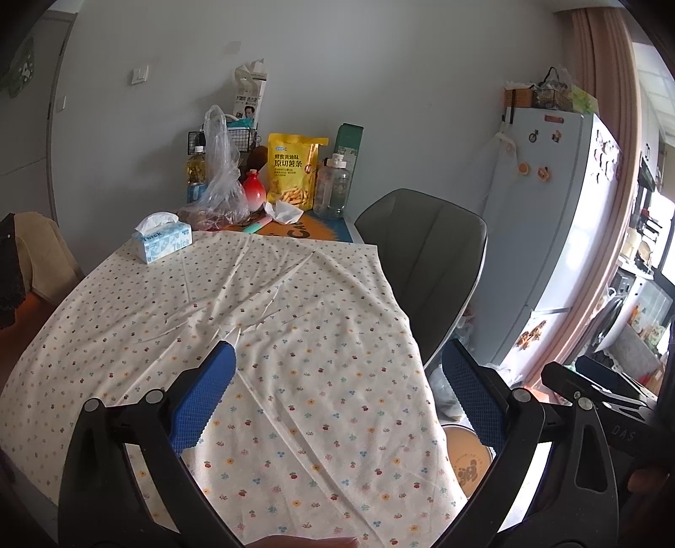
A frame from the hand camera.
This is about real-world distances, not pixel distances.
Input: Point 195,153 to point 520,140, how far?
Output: about 53.4 inches
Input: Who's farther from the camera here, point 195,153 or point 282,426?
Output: point 195,153
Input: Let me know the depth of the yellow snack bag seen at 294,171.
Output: about 33.1 inches
